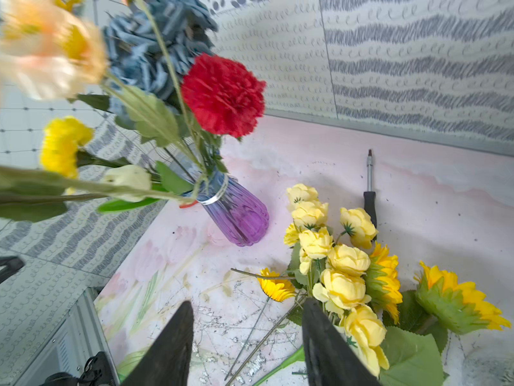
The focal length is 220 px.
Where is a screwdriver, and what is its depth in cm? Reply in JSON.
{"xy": [368, 195], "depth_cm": 39.1}
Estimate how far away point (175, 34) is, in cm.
24.6
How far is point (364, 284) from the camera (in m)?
0.260
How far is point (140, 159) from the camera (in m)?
0.639
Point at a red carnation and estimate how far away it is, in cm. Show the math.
Position in the image: (222, 90)
Endpoints: (182, 84), (264, 109)
Size in pixels = √((264 − 182)² + (109 − 84)²) = 86 px
Physical size ≈ 7.2 cm
Distance from the camera = focal length × physical size / size in pixels = 220 × 7.2 / 86 = 18.4 cm
